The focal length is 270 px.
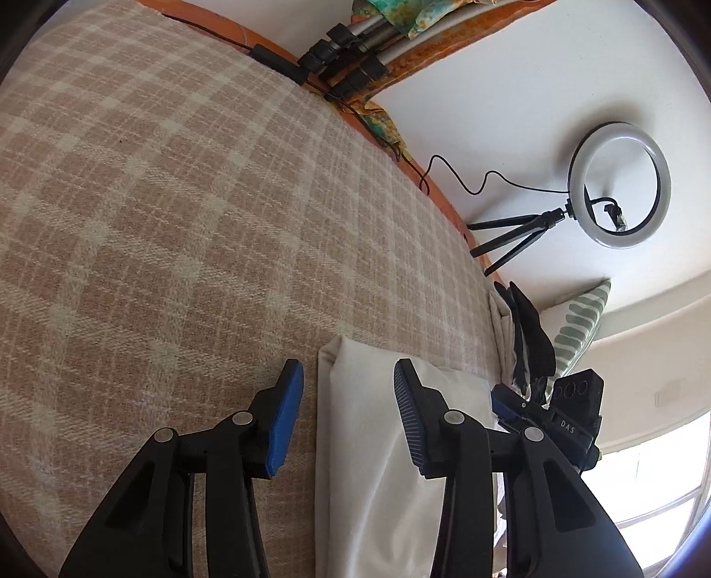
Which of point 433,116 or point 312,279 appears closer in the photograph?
point 312,279

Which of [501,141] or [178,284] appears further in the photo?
[501,141]

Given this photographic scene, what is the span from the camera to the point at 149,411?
0.08 meters

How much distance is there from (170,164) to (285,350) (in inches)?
4.53

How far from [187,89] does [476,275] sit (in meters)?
0.47

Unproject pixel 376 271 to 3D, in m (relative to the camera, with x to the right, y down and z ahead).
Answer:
(0.020, -0.018, 0.209)

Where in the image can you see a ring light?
(620, 185)

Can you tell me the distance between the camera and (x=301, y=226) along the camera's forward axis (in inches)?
6.45

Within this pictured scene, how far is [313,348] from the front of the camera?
14.5cm

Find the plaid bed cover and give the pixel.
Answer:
(178, 222)

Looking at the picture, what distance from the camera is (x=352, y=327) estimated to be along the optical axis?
17.2 cm

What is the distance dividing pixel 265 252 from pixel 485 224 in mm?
499

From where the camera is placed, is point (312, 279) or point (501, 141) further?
point (501, 141)

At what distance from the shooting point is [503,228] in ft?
1.68

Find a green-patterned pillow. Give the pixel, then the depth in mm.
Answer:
(578, 329), 709 mm

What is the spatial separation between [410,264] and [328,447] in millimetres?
183

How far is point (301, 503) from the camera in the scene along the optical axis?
0.352 feet

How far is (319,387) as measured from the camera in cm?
13.8

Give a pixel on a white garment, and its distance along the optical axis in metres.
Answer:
[369,467], 0.120 metres

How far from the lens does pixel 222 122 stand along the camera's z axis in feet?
0.45

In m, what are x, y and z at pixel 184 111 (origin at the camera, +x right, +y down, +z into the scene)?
(-0.102, -0.112, 0.116)
